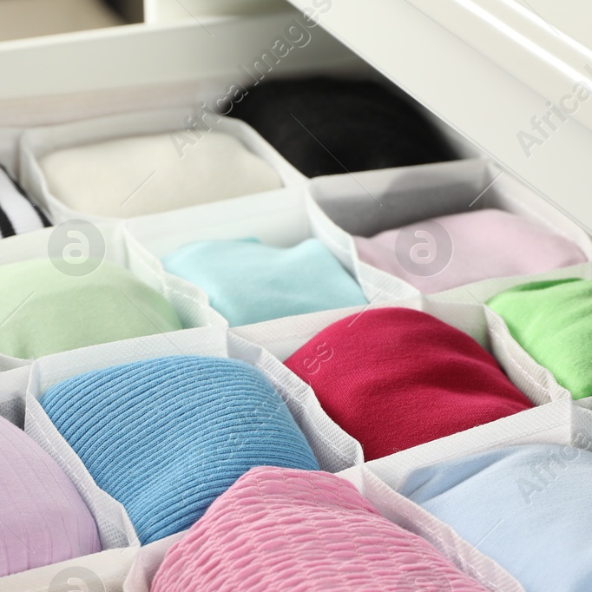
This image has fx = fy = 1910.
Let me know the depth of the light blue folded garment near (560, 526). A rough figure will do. ~64 cm
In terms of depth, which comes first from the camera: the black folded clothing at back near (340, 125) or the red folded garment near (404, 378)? the red folded garment
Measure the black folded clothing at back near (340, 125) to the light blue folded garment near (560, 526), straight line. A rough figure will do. ~31 cm
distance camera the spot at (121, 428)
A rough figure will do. ~69 cm
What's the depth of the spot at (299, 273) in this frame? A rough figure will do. ~81 cm
